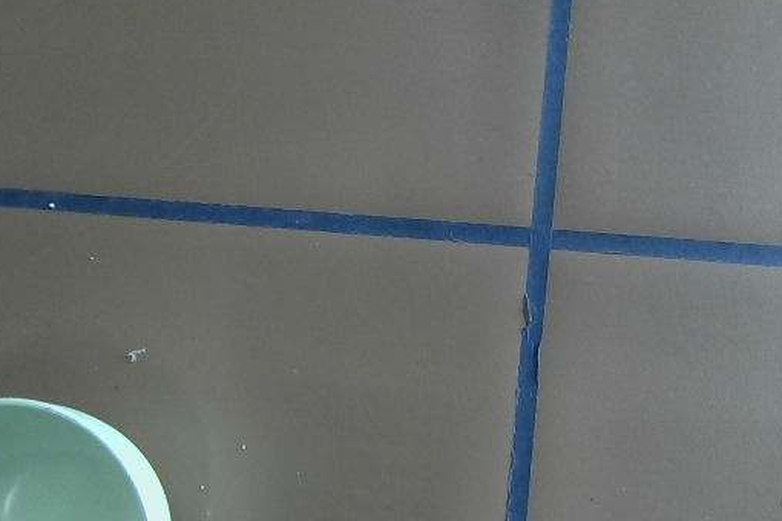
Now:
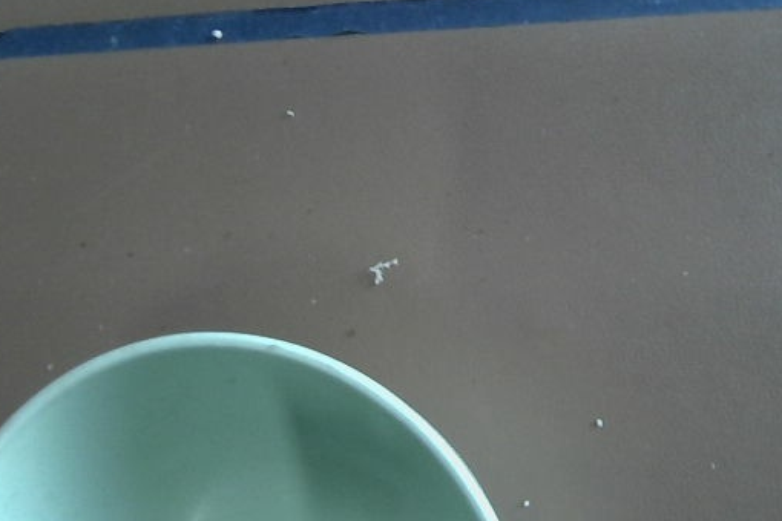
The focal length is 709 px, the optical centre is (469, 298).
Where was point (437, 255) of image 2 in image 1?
[167, 348]
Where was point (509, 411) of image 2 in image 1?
[198, 437]
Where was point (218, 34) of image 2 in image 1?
[52, 205]
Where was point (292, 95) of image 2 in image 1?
[93, 247]
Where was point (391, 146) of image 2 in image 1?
[147, 284]
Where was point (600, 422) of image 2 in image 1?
[244, 447]
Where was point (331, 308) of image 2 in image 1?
[105, 372]
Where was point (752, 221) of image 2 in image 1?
[331, 346]
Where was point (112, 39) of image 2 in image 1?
out of view
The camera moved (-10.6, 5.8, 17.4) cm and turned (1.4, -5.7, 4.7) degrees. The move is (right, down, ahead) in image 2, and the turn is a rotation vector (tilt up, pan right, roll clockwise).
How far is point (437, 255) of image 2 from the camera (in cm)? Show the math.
In image 1: (167, 348)
Lens distortion: small
With the camera's turn undone = (167, 348) rotated by (-1.4, 5.7, -4.7) degrees = (252, 384)
Parallax in x = 252 − 437 = -185 px
Pixels from centre = 252 − 469 = -217 px
Depth = (focal length × move right − pixels from centre × move ahead) ÷ parallax = (709 × (-10.6) − (-217) × 17.4) ÷ (-185) = (-7515.4 − (-3775.8)) ÷ (-185) = -3739.6 ÷ (-185) = 20.2 cm
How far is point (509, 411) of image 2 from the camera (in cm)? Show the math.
In image 1: (198, 437)
Lens distortion: small
With the camera's turn undone = (198, 437) rotated by (-1.4, 5.7, -4.7) degrees = (287, 469)
Parallax in x = 287 − 509 = -222 px
Pixels from centre = 287 − 469 = -182 px
Depth = (focal length × move right − pixels from centre × move ahead) ÷ parallax = (709 × (-10.6) − (-182) × 17.4) ÷ (-222) = (-7515.4 − (-3166.8)) ÷ (-222) = -4348.6 ÷ (-222) = 19.6 cm
